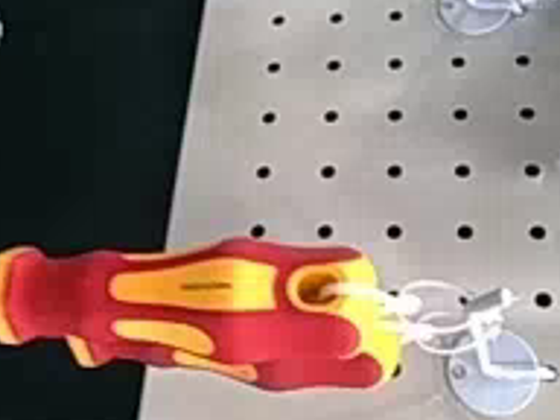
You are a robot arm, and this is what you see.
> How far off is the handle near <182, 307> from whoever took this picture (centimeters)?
14.9
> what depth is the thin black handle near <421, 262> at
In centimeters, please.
not found
